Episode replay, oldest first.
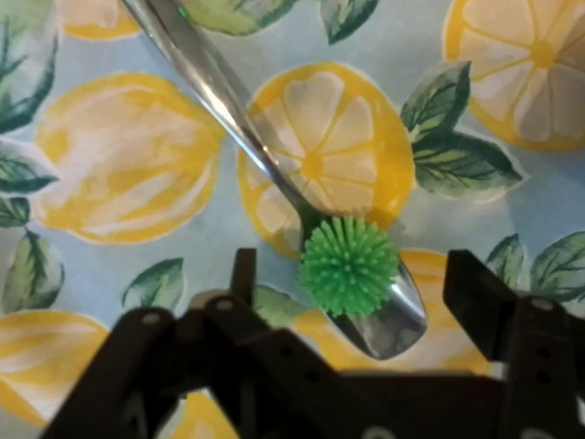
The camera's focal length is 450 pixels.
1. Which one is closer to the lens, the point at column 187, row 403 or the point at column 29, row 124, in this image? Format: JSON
{"estimate": "point at column 29, row 124"}
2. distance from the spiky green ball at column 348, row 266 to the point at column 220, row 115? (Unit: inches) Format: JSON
{"estimate_in": 3.1}
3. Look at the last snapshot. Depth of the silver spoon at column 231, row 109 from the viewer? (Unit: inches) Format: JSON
{"estimate_in": 6.9}
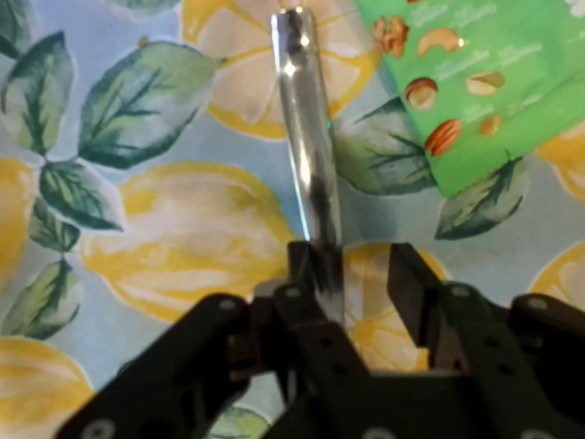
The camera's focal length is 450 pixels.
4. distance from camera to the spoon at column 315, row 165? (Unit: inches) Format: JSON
{"estimate_in": 6.4}
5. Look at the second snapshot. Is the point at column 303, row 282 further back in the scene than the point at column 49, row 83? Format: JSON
{"estimate": false}
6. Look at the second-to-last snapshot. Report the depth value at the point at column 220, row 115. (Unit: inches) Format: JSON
{"estimate_in": 7.0}
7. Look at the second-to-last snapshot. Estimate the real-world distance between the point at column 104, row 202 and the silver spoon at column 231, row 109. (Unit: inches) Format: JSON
{"estimate_in": 2.6}
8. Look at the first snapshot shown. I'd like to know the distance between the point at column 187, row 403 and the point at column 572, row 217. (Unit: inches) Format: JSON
{"estimate_in": 7.3}
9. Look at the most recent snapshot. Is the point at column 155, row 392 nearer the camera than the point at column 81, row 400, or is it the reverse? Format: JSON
{"estimate": "point at column 155, row 392"}
